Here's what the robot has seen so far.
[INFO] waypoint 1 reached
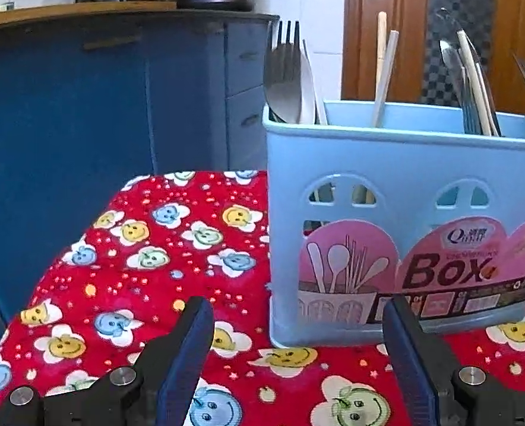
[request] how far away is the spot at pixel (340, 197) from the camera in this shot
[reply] Approximately 164mm.
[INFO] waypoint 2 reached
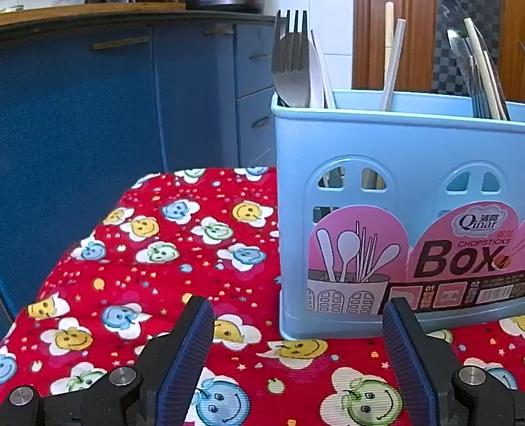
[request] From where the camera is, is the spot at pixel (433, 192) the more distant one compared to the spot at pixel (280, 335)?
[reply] No.
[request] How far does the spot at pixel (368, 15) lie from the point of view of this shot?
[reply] Approximately 1150mm.
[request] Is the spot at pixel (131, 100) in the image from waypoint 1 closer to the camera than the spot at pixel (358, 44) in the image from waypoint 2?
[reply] Yes.
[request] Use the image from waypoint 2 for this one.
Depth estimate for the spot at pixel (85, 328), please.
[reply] Approximately 224mm.
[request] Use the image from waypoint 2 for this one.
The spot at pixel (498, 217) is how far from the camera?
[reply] Approximately 157mm.
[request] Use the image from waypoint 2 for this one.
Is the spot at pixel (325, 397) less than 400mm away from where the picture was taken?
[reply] Yes.
